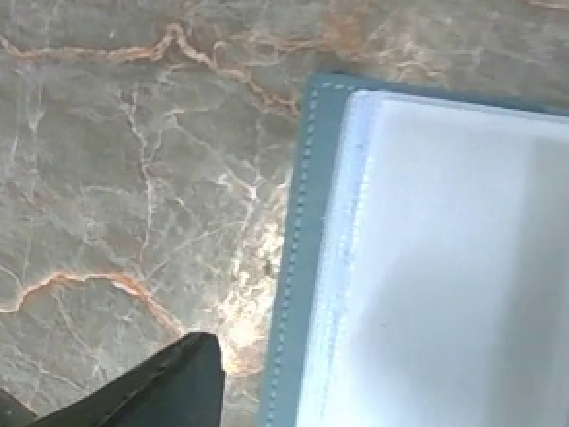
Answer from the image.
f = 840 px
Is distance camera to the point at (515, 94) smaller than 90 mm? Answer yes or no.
no

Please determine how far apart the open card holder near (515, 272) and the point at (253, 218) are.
approximately 71 mm

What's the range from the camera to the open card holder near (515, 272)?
approximately 185 mm

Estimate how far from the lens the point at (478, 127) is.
approximately 186 mm

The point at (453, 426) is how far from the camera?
approximately 192 mm

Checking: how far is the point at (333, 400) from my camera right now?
approximately 202 mm

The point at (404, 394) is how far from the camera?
approximately 195 mm

